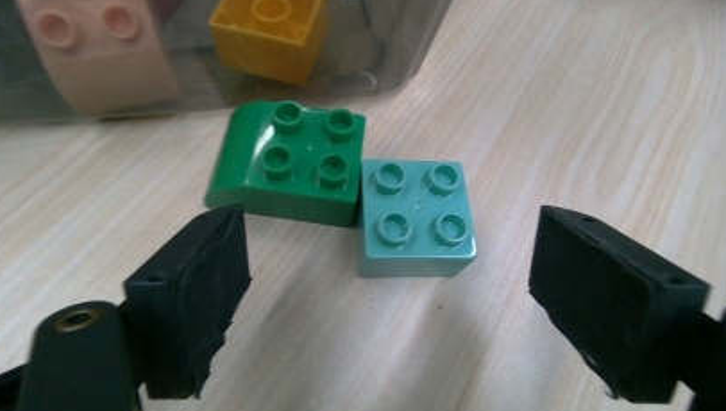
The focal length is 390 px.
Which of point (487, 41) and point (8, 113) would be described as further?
point (487, 41)

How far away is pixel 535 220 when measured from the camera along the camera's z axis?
0.139 meters

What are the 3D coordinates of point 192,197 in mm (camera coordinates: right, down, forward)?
(-57, -3, 128)

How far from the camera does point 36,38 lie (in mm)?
100

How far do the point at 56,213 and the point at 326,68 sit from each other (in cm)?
9.9

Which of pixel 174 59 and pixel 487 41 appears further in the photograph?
pixel 487 41

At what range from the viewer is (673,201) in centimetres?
15.0

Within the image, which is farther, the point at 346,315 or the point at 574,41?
the point at 574,41

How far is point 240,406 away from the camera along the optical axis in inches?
4.05

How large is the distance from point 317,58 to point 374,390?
0.105m

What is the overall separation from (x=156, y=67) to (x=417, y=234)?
93mm

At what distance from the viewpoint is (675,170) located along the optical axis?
0.156m

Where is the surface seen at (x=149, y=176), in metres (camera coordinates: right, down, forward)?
(-0.072, -0.010, 0.129)

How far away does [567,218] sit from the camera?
84 mm

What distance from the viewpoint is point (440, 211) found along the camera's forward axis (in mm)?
114

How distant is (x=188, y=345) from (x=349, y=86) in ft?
0.344

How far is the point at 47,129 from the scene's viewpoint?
133 millimetres

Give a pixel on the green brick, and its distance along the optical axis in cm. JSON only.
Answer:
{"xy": [290, 161], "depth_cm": 11.1}
